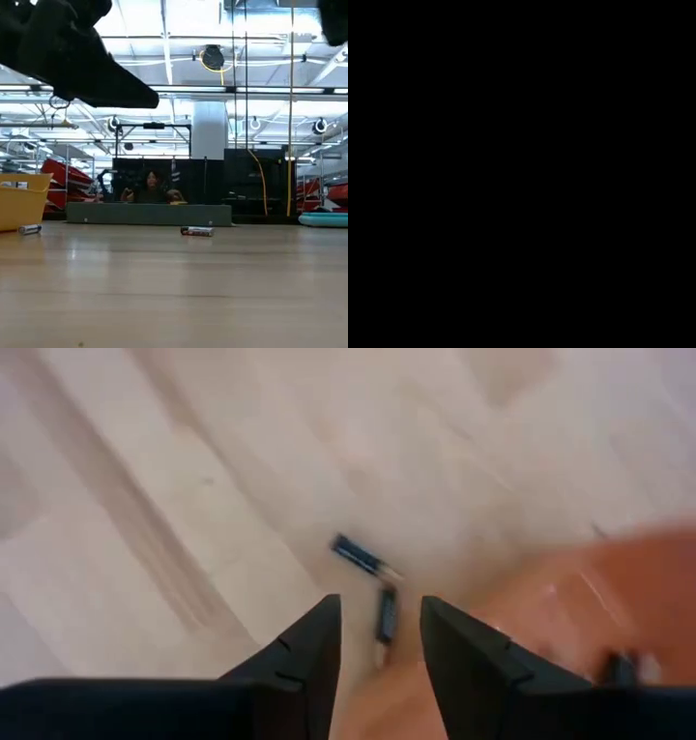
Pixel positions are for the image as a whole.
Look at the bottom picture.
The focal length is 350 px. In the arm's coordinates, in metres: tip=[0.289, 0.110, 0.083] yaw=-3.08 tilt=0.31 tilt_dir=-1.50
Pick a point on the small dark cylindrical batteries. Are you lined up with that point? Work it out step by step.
Small dark cylindrical batteries: at (364, 558)
Where the gripper would land: (370, 571)
Offset right in the picture: about -0.003 m
Offset up in the picture: about 0.007 m
Picture right, in the arm's axes = (cos(yaw), sin(yaw)) = (cos(-3.08), sin(-3.08)) = (-0.998, -0.062)
Picture up, in the arm's axes = (-sin(yaw), cos(yaw)) = (0.062, -0.998)
Move = offset right * picture right + offset up * picture up = -0.003 * (-0.998, -0.062) + 0.007 * (0.062, -0.998) = (0.003, -0.007) m
Target = tip + move = (0.289, 0.110) + (0.003, -0.007) = (0.292, 0.103) m
Length of the move = sqrt(0.003^2 + (-0.007)^2) = 0.008 m
Lined up (within 0.02 m)? 0.008 < 0.02, so yes
